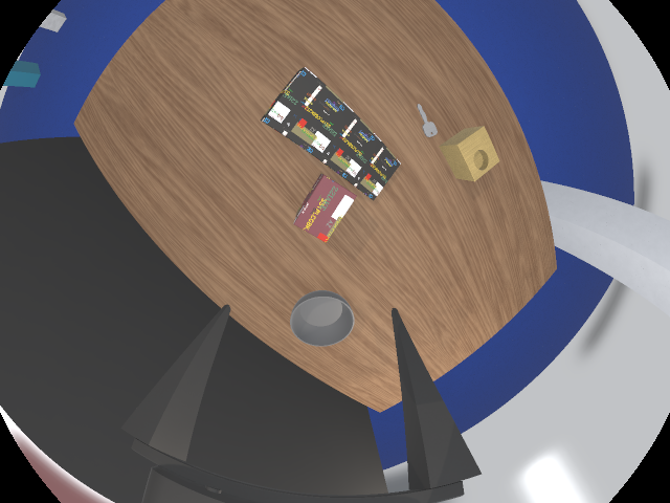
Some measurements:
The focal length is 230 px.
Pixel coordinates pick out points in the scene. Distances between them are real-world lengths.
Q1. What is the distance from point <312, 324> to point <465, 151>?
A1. 376 millimetres

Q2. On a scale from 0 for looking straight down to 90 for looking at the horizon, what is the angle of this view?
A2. 22 degrees

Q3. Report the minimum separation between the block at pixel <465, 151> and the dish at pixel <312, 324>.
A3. 270 millimetres

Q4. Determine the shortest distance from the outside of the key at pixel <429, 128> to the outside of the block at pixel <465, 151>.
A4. 19 millimetres

